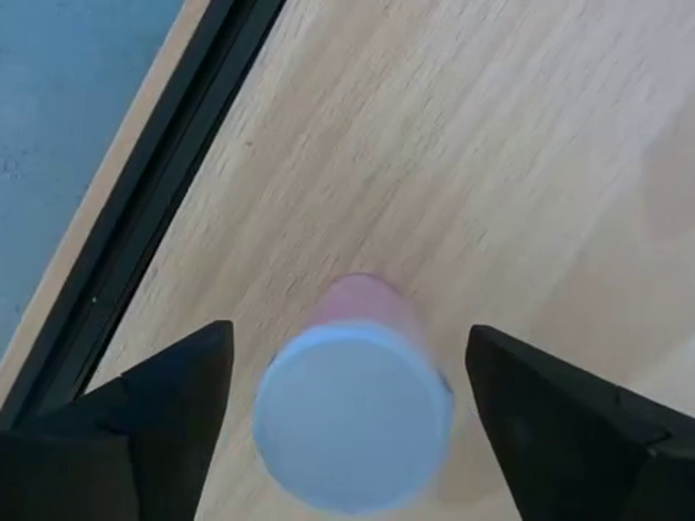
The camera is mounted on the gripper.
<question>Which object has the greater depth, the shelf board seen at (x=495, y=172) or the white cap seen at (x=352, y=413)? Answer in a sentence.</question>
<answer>From the camera's viewpoint, the farther of the shelf board seen at (x=495, y=172) and the white cap seen at (x=352, y=413) is the shelf board.</answer>
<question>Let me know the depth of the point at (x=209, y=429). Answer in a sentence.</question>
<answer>The distance between the lens and the point at (x=209, y=429) is 84 millimetres.</answer>
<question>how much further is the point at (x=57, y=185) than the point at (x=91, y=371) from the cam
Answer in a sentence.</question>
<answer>The camera's distance to the point at (x=57, y=185) is greater than its distance to the point at (x=91, y=371) by 436 millimetres.</answer>
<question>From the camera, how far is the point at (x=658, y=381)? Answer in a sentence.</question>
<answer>The distance from the camera to the point at (x=658, y=381) is 124 millimetres.</answer>
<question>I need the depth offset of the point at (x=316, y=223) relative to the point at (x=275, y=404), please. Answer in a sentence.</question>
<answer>The distance from the camera to the point at (x=316, y=223) exceeds that to the point at (x=275, y=404) by 59 millimetres.</answer>
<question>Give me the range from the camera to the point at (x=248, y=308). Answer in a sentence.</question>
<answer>In camera coordinates, the point at (x=248, y=308) has a depth of 127 millimetres.</answer>
